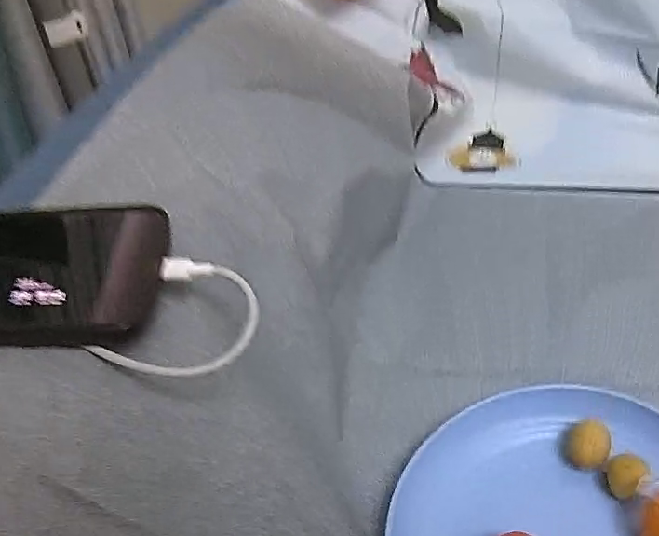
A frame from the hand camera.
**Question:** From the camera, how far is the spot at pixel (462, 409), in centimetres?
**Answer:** 40.3 cm.

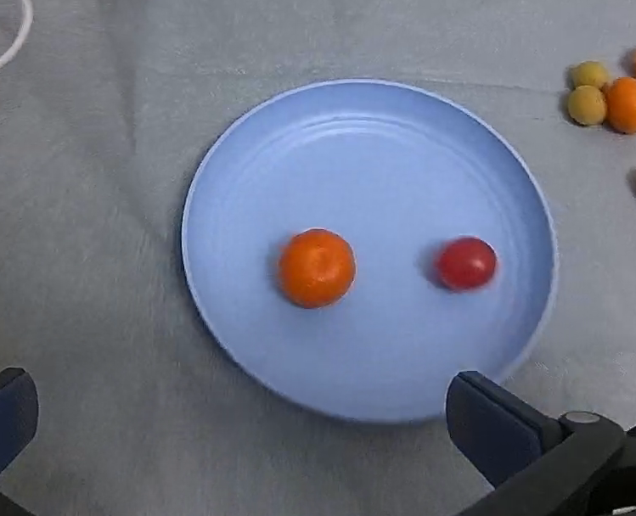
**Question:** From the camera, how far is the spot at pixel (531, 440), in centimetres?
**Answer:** 10.4 cm.

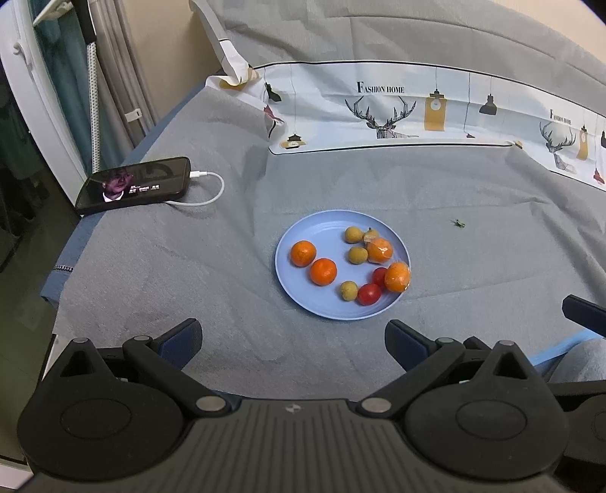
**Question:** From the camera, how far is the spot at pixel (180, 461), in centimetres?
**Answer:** 3.9 cm.

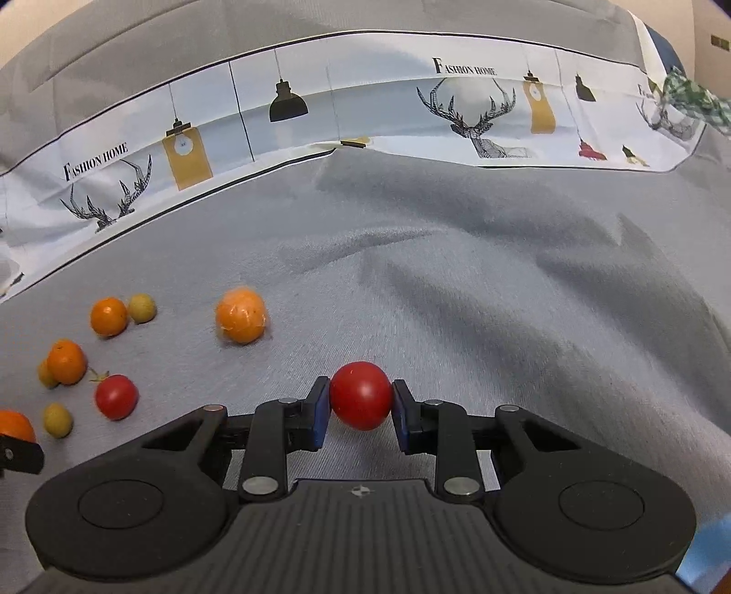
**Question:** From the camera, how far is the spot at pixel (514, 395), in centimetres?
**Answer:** 17.4 cm.

